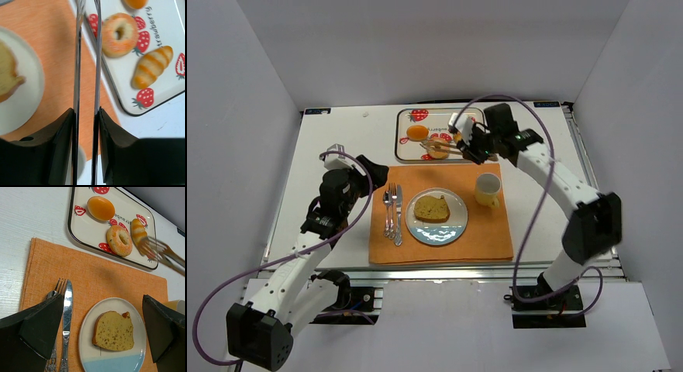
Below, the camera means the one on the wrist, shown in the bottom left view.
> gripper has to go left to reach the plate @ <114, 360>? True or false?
false
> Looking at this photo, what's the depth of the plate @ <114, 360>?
approximately 35.5 centimetres
